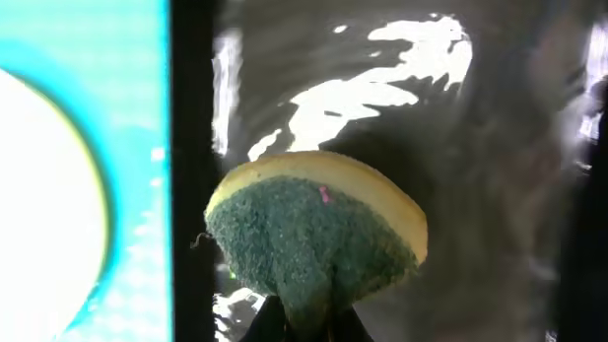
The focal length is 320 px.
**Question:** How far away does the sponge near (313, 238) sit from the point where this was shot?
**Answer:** Its depth is about 0.079 m.

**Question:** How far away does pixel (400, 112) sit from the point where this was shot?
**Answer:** Its depth is about 0.152 m.

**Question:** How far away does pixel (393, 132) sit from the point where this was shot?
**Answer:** Its depth is about 0.154 m.

